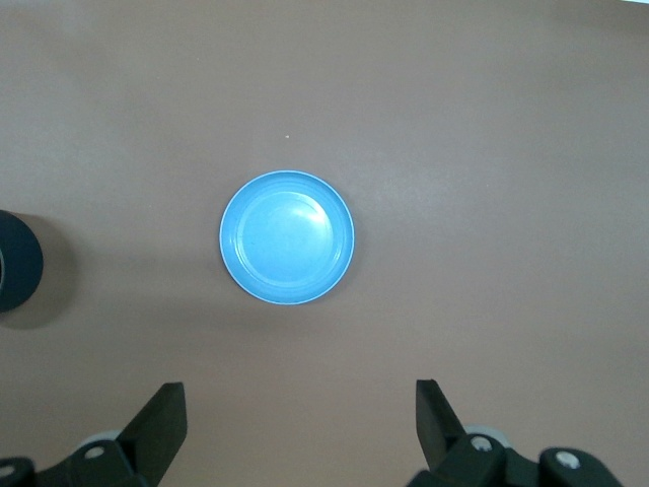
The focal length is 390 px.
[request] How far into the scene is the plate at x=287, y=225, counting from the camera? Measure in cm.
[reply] 59.3 centimetres
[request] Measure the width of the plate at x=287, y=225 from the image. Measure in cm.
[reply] 19.9 centimetres
